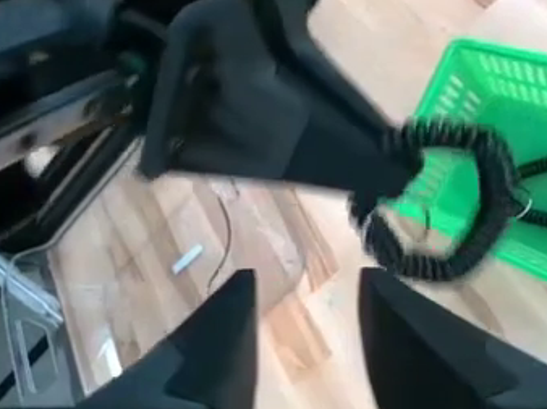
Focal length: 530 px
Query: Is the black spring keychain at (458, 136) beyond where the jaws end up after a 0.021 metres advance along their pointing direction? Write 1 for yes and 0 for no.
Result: 1
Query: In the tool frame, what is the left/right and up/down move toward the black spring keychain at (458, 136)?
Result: Right by 43 millimetres and up by 23 millimetres
